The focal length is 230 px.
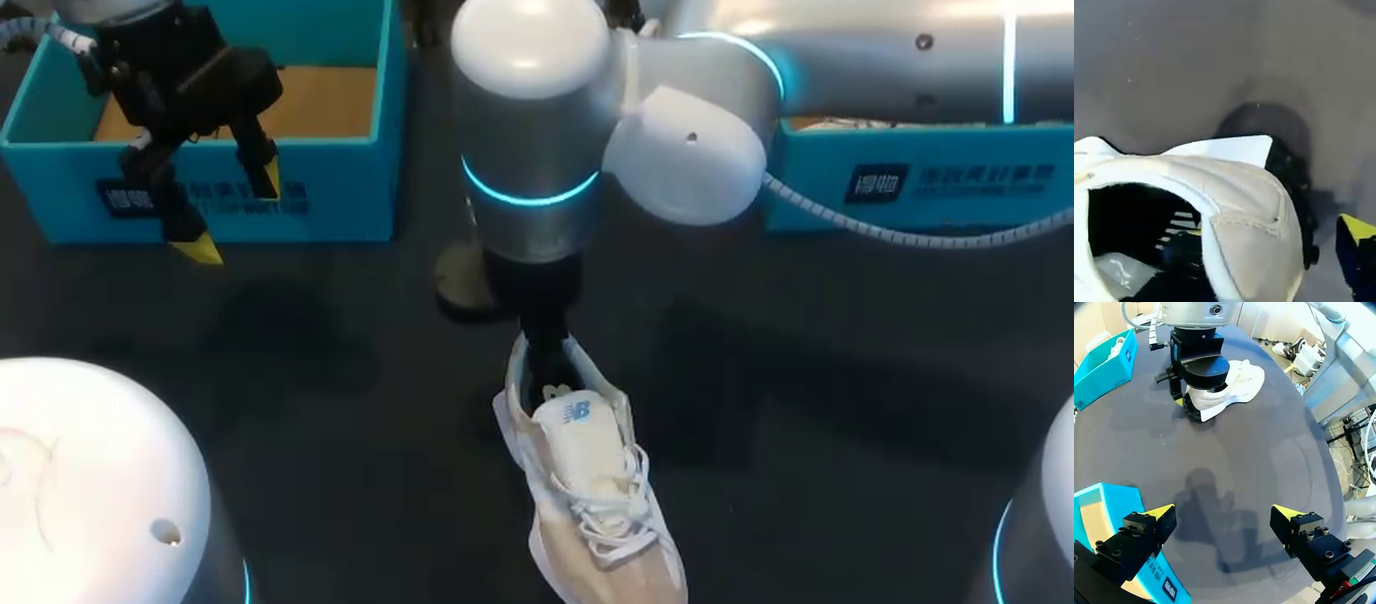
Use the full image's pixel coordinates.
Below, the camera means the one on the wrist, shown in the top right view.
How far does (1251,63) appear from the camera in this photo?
0.157m

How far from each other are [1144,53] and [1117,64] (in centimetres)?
3.1

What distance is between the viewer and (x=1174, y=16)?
0.166 metres

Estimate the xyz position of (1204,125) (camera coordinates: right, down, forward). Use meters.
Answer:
(-0.016, -0.018, 0.169)

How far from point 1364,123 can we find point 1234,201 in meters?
0.121

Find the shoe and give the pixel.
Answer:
(1170,191)

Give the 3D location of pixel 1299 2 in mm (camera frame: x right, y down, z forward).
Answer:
(50, -115, 144)

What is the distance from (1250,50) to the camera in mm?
156

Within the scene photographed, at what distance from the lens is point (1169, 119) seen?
174mm

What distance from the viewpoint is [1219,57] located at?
0.530 feet

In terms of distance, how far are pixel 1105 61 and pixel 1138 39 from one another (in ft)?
0.136

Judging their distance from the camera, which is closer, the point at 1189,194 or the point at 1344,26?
the point at 1189,194

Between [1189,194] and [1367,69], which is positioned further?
[1367,69]

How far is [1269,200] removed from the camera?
0.091 meters

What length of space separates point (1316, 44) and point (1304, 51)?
0.037 ft

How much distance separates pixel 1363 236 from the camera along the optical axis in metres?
0.074

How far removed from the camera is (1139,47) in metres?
0.175
